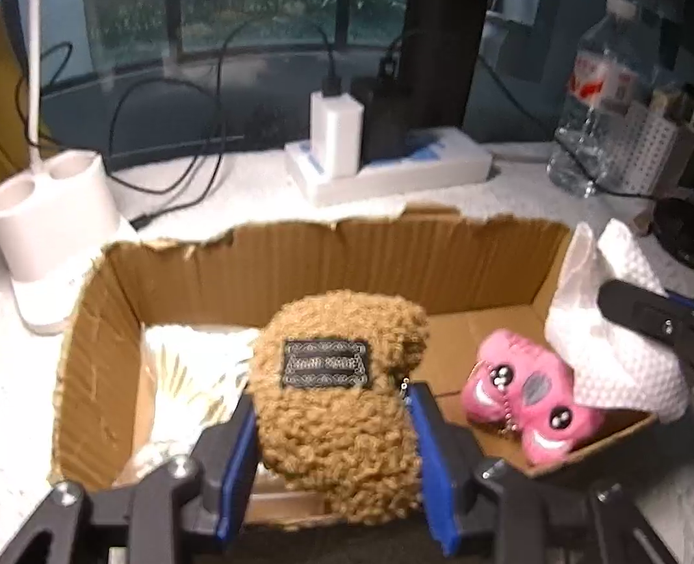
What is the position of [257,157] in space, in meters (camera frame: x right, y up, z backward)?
(-0.085, 0.120, -0.363)

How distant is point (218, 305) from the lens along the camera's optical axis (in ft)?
0.668

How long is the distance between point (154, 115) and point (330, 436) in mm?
412

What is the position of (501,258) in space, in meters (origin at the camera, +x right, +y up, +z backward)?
(0.092, 0.014, -0.223)

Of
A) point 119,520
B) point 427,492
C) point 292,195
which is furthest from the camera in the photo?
point 292,195

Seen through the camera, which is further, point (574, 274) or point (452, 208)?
point (452, 208)

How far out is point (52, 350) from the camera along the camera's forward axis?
7.61 inches

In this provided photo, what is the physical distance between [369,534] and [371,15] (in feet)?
1.606

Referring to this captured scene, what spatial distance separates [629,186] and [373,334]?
1.532 feet

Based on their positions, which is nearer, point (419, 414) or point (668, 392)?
point (419, 414)

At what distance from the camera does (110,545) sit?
0.061m

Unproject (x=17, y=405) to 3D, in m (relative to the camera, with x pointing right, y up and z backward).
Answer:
(-0.190, -0.070, -0.163)

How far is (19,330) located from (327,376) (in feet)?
0.768

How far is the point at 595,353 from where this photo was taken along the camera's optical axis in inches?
5.46

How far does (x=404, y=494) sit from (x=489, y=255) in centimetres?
16.1

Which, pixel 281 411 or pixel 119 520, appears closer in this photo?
pixel 119 520

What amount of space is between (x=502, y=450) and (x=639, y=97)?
17.22 inches

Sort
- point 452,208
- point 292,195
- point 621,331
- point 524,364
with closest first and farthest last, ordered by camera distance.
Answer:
point 621,331, point 524,364, point 452,208, point 292,195

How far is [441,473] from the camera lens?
0.077m

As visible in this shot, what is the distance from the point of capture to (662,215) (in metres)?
0.315

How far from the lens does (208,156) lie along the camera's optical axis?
352 millimetres

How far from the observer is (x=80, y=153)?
0.223 meters

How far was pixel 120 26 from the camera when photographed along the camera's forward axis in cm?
30.0
